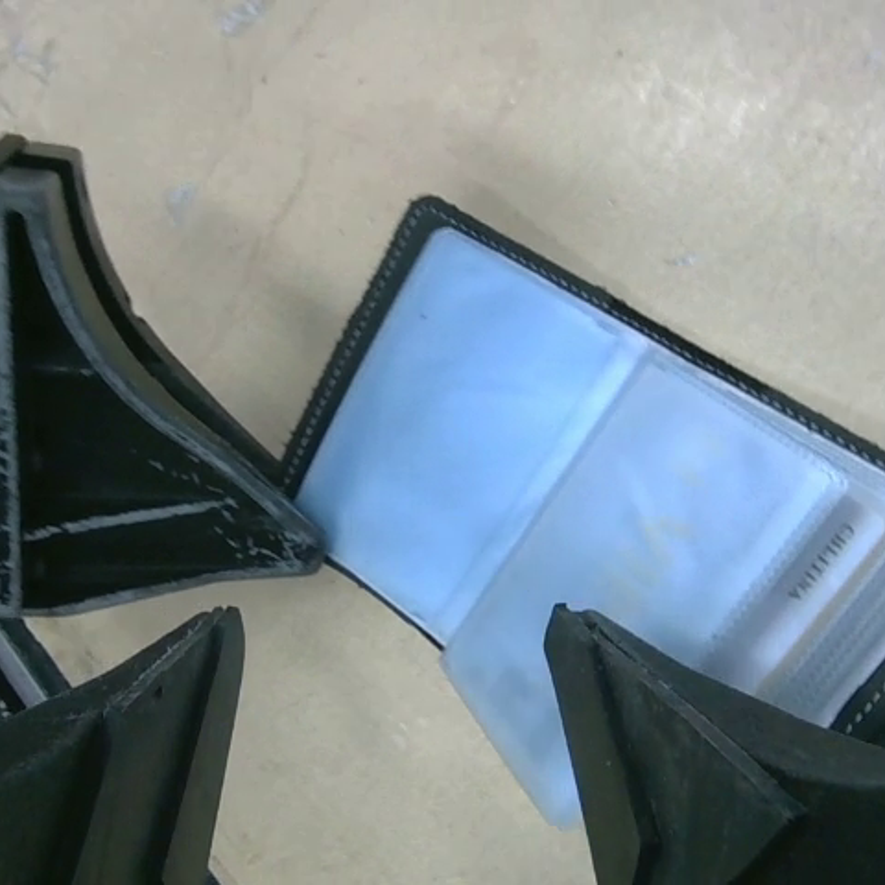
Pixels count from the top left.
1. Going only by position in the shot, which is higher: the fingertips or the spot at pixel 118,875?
The fingertips
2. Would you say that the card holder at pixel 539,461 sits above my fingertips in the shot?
Yes
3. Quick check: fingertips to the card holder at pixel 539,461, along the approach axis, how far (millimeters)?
58 millimeters
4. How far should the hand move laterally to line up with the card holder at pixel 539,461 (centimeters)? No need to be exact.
Right: 3 centimeters
